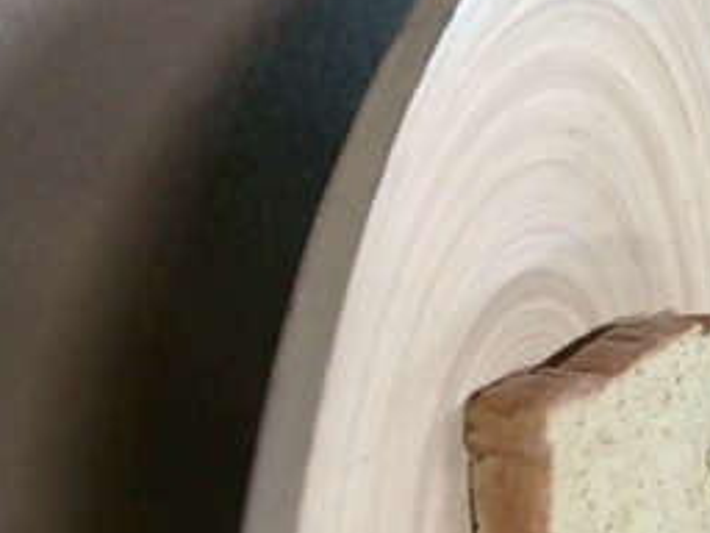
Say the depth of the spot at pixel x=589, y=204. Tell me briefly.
It's roughly 27.3 centimeters from the lens.
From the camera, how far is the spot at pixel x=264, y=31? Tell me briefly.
The spot at pixel x=264, y=31 sits about 20.5 centimeters away.
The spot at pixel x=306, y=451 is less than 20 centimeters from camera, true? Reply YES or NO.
YES
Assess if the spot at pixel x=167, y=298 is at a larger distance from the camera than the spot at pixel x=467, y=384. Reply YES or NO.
NO
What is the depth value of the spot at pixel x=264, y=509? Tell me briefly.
Roughly 13.0 centimeters from the viewpoint.
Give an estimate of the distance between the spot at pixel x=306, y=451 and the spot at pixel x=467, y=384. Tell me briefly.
I'd say 10.8 centimeters.
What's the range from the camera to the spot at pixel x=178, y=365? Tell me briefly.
About 18.9 centimeters from the camera.
